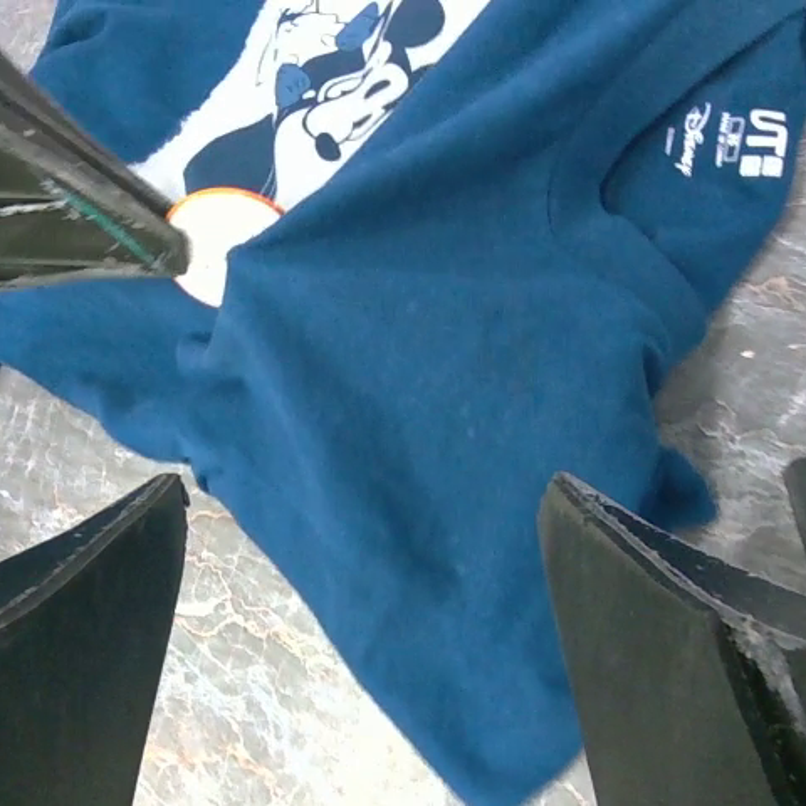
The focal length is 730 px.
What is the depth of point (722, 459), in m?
0.21
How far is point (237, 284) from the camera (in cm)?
21.6
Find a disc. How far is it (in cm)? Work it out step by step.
Position in the image: (224, 235)
Opposite edges: (178, 281), (241, 190)
Span in pixels = sqrt((241 - 178)**2 + (281 - 190)**2) = 111 px
Real span ~ 3.4 cm
Depth = focal length * real span / span in pixels = 730 * 3.4 / 111 = 22.4 cm
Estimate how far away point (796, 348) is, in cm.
21.1
